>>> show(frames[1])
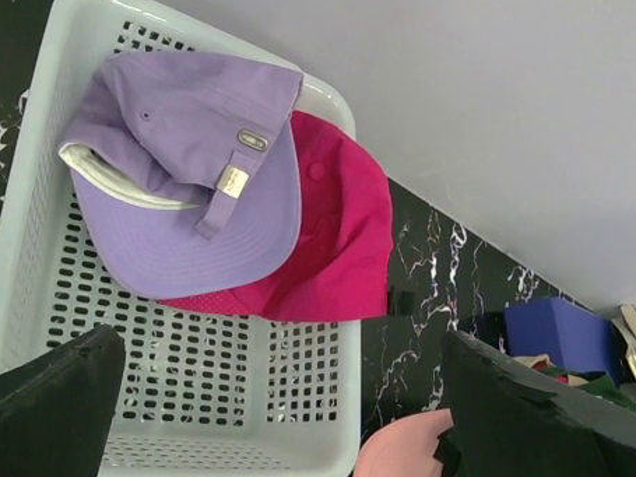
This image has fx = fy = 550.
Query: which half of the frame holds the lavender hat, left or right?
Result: left
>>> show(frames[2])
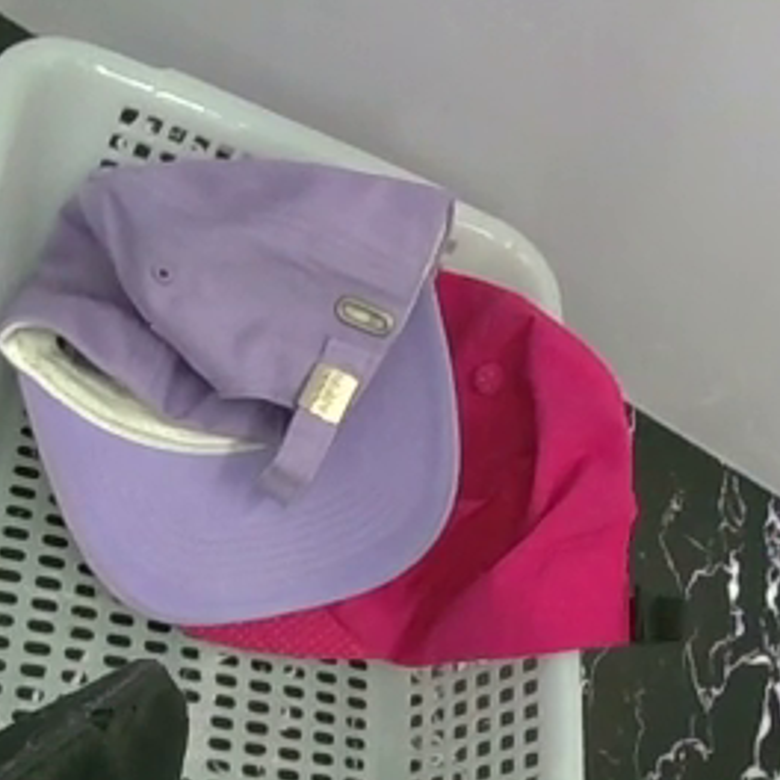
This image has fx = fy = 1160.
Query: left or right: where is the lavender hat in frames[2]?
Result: left
